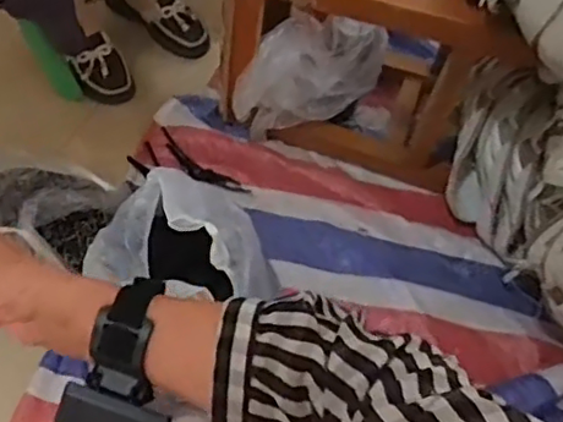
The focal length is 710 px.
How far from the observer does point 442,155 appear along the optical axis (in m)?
1.057

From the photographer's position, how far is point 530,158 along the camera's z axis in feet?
3.026

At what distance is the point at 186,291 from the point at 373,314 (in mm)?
291

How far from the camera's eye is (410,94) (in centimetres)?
116.2

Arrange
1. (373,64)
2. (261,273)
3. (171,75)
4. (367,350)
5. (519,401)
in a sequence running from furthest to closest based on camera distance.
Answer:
(171,75)
(373,64)
(519,401)
(261,273)
(367,350)

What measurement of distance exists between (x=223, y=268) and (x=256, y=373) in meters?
0.440

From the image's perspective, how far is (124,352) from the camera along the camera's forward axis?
423 mm

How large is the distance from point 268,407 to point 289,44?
70.0 cm

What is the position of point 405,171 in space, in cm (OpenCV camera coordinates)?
(17.9, -5.8, 108.8)

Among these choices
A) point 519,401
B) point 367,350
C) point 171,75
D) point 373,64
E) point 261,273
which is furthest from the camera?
point 171,75

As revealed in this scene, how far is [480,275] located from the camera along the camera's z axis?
3.260 feet

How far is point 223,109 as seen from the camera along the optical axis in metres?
1.110

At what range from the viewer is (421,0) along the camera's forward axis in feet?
2.934

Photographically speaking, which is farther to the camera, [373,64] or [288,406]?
[373,64]

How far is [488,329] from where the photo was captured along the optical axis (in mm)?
963

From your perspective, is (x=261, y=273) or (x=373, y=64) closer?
(x=261, y=273)

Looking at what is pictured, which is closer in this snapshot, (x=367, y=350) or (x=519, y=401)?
(x=367, y=350)

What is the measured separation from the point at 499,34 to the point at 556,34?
5.97 inches

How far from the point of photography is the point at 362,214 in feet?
3.473

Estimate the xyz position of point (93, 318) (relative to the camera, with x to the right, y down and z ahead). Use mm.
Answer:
(-116, 66, 426)

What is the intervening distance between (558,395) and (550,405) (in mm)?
15

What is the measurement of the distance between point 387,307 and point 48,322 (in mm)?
623

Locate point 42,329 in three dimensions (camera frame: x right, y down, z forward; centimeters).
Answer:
(-15.2, 7.6, 43.6)
